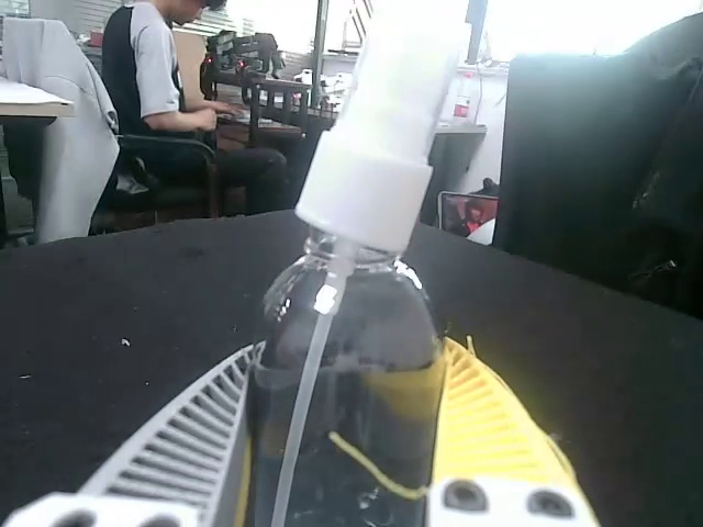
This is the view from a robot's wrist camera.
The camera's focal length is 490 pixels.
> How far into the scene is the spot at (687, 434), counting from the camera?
30.1 cm
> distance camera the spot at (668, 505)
24.1 cm
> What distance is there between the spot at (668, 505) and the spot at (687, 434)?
7.9 cm
